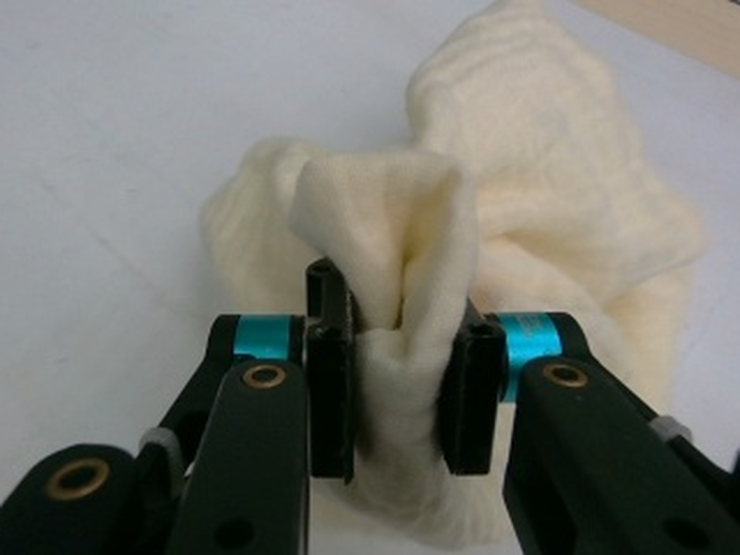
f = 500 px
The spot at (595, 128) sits 161 mm from the camera.
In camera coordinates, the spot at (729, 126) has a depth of 231 mm.
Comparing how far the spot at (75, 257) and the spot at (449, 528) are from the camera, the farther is the spot at (75, 257).
